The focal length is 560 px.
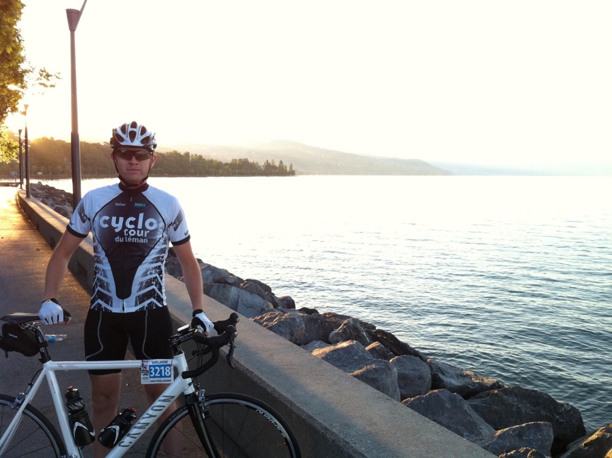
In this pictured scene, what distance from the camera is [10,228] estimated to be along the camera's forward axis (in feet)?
63.4

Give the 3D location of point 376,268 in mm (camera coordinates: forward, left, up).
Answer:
(32344, -4075, -2296)

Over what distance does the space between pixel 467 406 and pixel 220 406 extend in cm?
460

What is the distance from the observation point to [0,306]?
27.5 feet

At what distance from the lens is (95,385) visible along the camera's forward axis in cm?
300

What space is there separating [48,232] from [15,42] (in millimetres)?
4938

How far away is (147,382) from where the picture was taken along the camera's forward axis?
287cm

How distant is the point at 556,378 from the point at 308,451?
1364 cm

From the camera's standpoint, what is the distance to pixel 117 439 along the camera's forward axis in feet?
9.29

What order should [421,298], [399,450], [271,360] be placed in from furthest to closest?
[421,298], [271,360], [399,450]

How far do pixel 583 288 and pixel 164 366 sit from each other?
93.4ft

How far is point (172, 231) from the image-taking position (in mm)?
3064

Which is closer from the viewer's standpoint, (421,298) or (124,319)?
(124,319)

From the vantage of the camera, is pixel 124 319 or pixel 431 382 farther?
pixel 431 382

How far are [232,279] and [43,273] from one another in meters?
4.53

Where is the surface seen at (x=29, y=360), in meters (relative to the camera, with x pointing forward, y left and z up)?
(5.96, 2.97, -1.41)

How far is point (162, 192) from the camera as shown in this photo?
3084mm

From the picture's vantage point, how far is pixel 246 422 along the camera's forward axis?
3.09 m

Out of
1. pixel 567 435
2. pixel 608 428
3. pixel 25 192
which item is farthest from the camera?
pixel 25 192

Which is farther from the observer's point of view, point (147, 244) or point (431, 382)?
point (431, 382)

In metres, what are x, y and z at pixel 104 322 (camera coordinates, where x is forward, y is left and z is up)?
(3.00, 1.09, -0.50)

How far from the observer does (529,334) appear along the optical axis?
62.8 feet

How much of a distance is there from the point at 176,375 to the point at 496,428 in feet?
18.4
